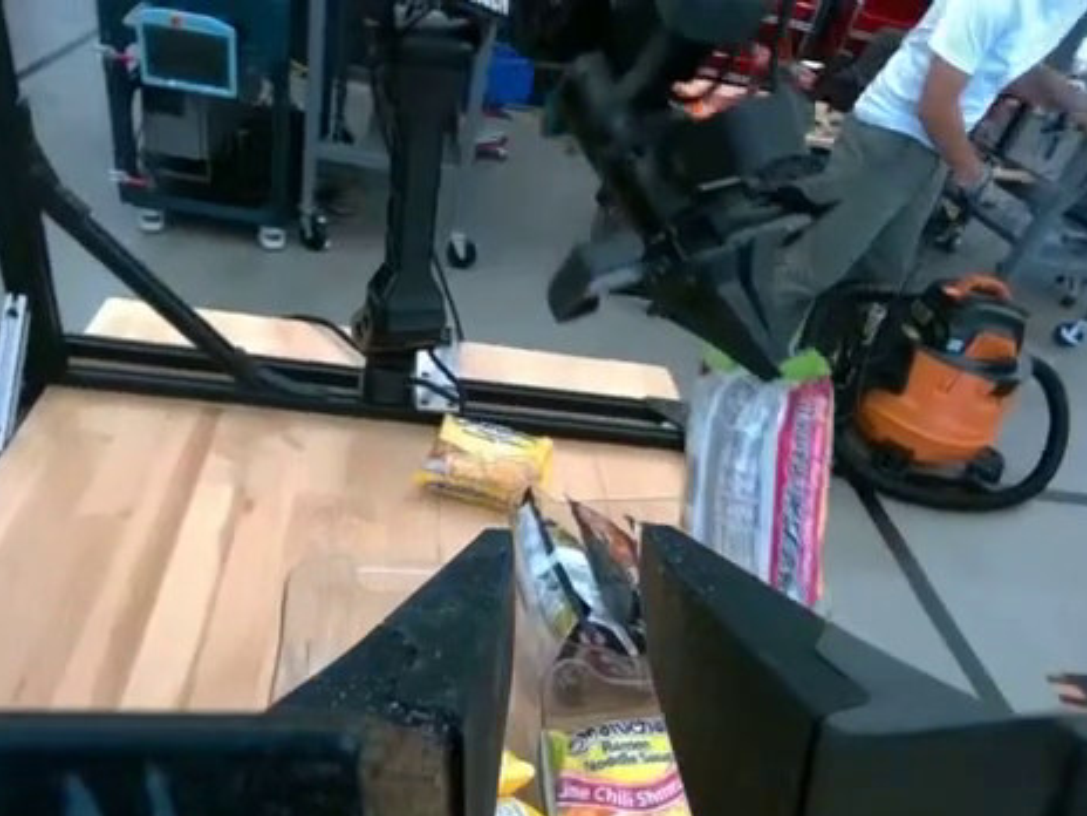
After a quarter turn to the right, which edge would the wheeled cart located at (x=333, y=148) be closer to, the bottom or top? Top.
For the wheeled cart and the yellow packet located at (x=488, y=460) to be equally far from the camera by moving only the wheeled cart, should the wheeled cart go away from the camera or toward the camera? Toward the camera.
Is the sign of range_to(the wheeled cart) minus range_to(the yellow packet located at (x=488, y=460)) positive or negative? Positive.
